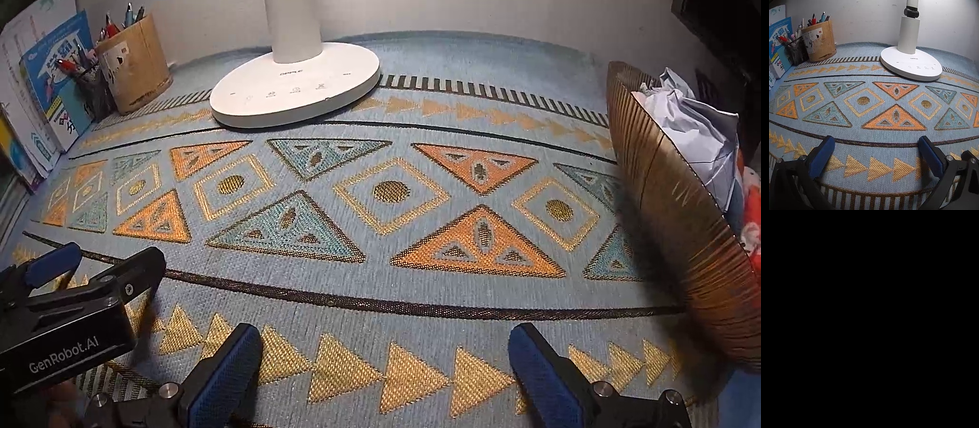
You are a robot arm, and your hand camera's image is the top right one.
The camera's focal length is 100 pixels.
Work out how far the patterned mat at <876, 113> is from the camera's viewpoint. around 5.4 in
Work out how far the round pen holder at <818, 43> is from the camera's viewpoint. around 8.0 in
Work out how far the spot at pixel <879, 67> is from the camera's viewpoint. around 8.2 in
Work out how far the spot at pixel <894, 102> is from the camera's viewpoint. around 5.8 in
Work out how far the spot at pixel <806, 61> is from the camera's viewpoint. around 10.4 in
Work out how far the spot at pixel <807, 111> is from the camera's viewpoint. around 5.5 in
